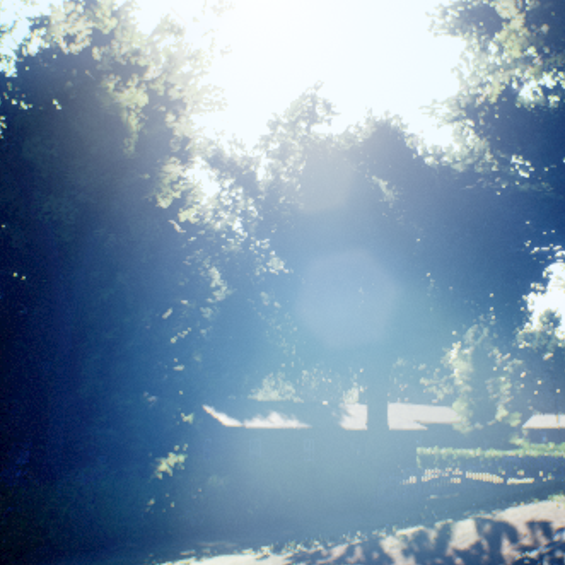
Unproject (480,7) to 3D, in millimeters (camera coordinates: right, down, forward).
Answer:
(11977, -16699, 30553)

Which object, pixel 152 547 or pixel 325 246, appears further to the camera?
pixel 325 246

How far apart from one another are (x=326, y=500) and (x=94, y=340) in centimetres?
1192

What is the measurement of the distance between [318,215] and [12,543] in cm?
2782

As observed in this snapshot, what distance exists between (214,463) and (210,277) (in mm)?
32084

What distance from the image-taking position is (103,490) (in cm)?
1747

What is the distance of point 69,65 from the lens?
26.4 meters

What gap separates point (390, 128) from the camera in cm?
3763

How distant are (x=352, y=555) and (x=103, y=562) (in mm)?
7640

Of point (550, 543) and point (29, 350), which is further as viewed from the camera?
point (29, 350)

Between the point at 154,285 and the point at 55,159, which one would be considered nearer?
the point at 55,159

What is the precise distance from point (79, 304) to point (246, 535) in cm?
1116

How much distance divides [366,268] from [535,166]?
45.3 ft

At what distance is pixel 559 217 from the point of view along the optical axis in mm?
25803

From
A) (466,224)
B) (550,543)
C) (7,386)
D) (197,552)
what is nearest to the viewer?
(550,543)

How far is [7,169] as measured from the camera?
68.1 feet

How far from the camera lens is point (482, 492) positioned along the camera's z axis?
26257 millimetres

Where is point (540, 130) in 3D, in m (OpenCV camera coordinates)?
(12.95, -7.70, 25.71)

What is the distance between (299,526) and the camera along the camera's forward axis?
21.3 m

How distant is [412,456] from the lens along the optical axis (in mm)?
51504

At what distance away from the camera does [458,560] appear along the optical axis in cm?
1058

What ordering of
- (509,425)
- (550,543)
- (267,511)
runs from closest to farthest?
1. (550,543)
2. (267,511)
3. (509,425)

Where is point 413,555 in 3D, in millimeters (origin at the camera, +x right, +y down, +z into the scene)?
(2622, 5255, 11097)
